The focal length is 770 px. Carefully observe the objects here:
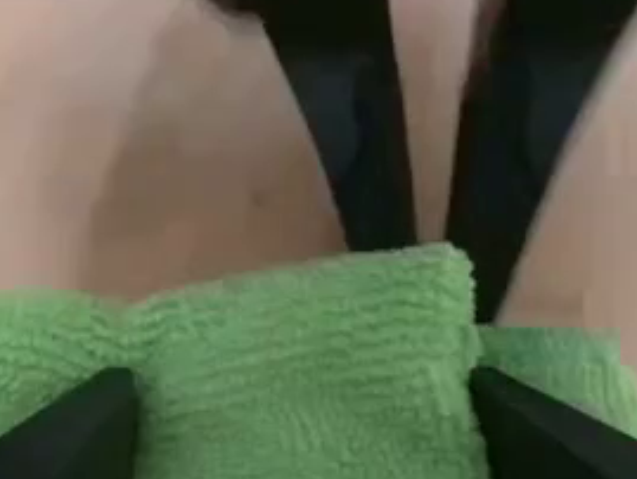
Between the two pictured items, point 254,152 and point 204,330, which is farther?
point 254,152

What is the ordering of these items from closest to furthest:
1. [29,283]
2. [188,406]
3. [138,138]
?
1. [188,406]
2. [29,283]
3. [138,138]

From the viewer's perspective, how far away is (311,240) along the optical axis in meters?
0.151

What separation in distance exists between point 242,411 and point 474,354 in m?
0.032

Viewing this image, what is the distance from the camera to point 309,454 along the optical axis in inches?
3.82

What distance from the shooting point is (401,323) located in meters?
0.102

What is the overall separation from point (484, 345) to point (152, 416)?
47 mm

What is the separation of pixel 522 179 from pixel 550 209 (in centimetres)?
4.8

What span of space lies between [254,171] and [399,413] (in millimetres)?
75

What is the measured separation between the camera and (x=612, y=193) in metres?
0.160

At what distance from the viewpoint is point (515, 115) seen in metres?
0.111

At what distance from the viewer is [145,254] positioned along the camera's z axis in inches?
5.84

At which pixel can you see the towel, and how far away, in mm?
(290, 430), 99 mm

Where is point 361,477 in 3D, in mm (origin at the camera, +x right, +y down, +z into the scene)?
(5, 29, 95)

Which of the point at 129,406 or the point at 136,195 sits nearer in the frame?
the point at 129,406

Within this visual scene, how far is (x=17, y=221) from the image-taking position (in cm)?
15.1

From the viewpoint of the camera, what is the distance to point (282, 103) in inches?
6.69

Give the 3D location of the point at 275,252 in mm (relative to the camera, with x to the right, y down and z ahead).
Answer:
(-9, 3, 150)
